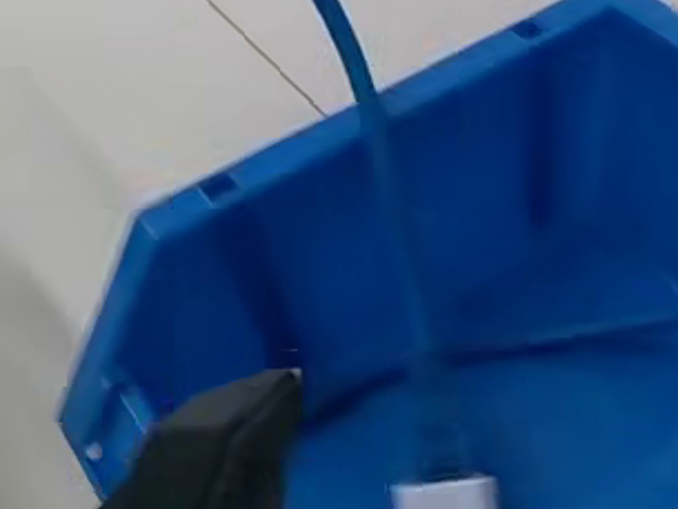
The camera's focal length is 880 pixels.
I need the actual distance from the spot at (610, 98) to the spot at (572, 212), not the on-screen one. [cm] 3.9 cm
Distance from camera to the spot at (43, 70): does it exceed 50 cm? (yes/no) No
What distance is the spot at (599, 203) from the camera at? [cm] 26.6 cm
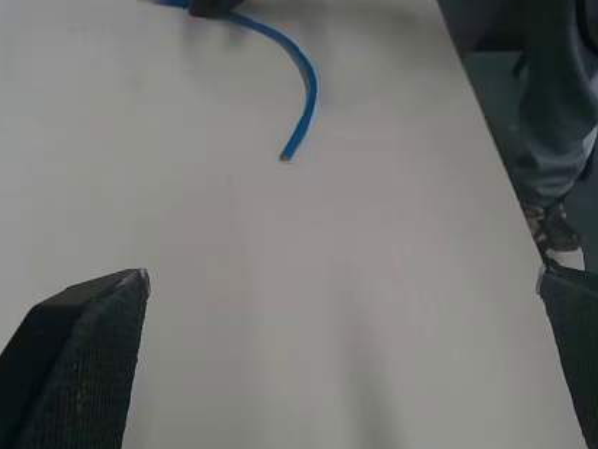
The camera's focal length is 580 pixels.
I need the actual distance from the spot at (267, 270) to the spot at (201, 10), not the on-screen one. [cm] 22.8 cm
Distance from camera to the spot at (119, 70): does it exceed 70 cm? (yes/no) No
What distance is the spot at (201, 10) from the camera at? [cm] 38.6 cm
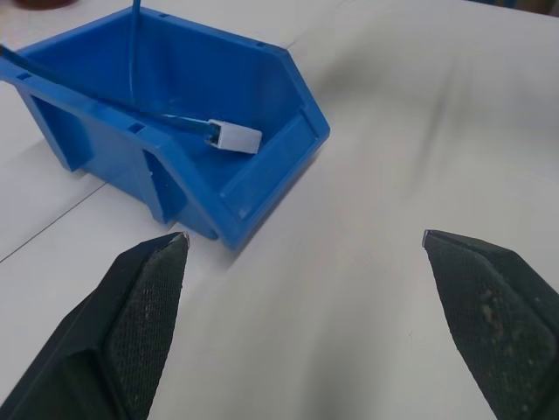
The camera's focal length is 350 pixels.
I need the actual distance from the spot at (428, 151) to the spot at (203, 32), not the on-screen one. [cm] 20.1 cm
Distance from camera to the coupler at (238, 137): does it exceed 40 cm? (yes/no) No
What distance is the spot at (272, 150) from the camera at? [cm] 21.6 cm
